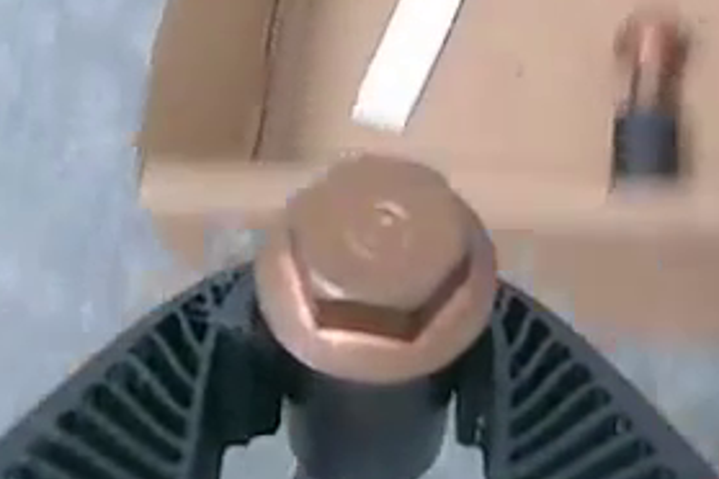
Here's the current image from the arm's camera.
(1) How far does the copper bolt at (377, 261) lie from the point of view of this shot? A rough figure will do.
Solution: From the viewpoint of this photo, the copper bolt at (377, 261) is 11 cm away.
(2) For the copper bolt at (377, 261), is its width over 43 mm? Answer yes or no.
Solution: no
